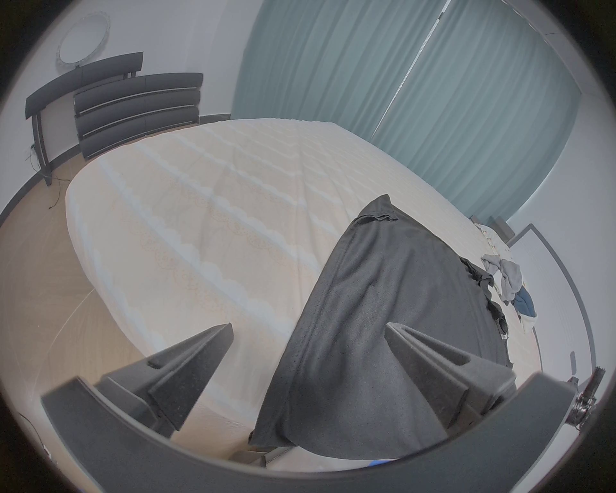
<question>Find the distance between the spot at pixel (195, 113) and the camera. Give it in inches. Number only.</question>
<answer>48.5</answer>
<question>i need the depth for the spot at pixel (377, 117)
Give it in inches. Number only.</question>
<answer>45.3</answer>
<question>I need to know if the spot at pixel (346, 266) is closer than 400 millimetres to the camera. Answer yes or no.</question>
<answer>yes</answer>
